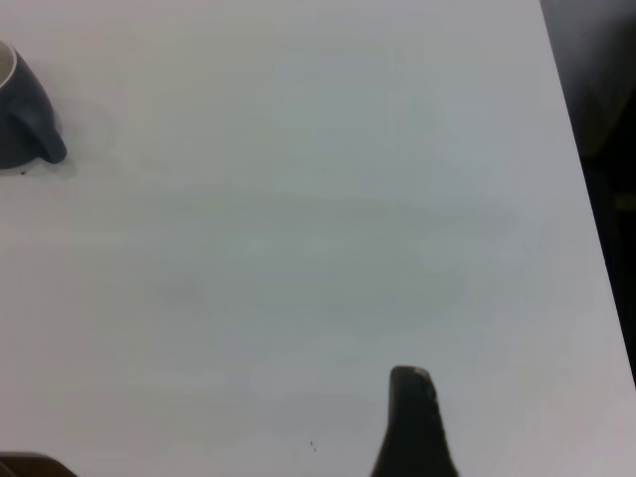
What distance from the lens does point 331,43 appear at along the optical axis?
63.8 centimetres

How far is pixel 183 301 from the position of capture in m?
0.49

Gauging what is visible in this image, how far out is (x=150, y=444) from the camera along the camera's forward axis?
440mm

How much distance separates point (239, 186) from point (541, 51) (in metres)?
0.35

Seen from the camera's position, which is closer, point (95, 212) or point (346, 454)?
point (346, 454)

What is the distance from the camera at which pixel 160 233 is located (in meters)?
0.52

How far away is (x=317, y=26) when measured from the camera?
65.0 cm

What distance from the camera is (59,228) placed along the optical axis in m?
0.52

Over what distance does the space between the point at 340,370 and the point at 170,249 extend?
6.95 inches

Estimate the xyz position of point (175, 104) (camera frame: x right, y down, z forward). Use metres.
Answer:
(-0.134, -0.136, 0.593)

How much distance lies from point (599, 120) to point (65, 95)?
86.3 centimetres

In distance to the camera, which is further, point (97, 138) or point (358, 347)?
point (97, 138)

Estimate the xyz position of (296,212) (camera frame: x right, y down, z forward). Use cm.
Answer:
(-1.4, -2.8, 53.7)

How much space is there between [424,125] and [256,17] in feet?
0.73

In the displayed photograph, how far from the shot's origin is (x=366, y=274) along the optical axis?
1.671 feet

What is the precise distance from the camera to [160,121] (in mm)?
582

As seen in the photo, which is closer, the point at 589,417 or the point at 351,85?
the point at 589,417

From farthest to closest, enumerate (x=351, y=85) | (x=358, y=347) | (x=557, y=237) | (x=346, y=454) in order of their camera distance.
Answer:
(x=351, y=85), (x=557, y=237), (x=358, y=347), (x=346, y=454)

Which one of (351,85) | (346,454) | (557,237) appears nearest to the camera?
(346,454)

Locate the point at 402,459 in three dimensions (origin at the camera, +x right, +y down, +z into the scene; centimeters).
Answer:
(1.4, 3.3, 9.2)

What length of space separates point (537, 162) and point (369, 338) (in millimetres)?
241

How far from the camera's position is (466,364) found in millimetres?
474

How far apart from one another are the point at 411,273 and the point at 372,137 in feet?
0.48
